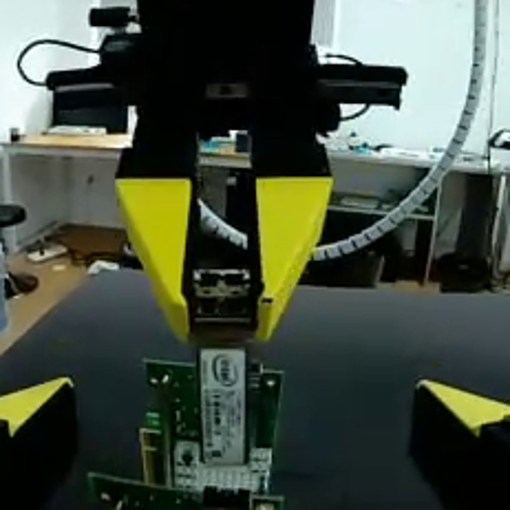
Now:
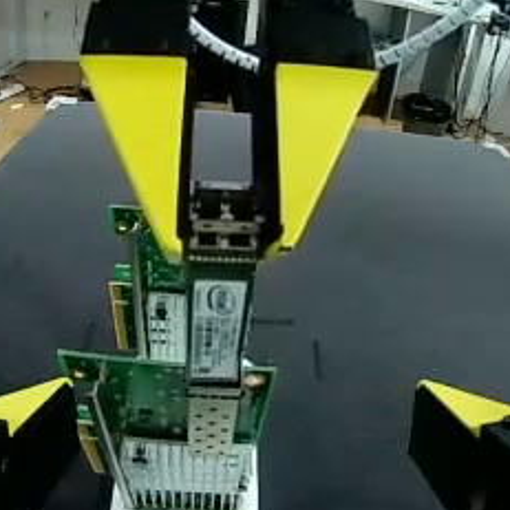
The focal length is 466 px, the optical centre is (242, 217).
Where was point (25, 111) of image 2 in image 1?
[67, 272]
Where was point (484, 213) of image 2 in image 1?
out of view
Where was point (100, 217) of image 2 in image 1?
[134, 370]
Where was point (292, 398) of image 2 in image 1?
out of view
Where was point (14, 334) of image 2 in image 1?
hidden
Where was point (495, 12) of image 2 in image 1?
out of view
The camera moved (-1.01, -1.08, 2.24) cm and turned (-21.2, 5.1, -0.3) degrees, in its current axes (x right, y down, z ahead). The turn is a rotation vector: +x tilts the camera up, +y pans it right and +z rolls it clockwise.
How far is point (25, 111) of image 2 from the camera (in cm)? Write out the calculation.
Same point in image 1: (67, 272)
Lens distortion: too large to triangulate
Estimated depth ≈ 236.2 cm
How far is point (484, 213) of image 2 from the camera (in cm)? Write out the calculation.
Same point in image 1: out of view, so can't triangulate
Estimated depth ≈ 49.6 cm
